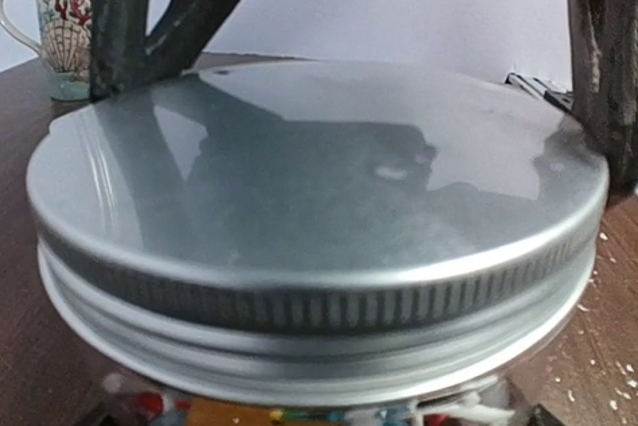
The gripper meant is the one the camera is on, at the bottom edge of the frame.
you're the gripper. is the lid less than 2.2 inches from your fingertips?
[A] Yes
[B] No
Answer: [B] No
